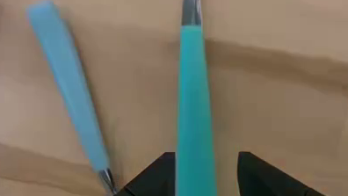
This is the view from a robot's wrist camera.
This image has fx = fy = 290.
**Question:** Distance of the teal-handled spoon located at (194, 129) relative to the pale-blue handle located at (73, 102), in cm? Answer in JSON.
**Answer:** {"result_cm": 6}

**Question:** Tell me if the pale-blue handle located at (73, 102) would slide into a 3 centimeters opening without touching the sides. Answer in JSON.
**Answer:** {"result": true}

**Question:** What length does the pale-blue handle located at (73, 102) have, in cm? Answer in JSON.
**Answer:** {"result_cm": 9}

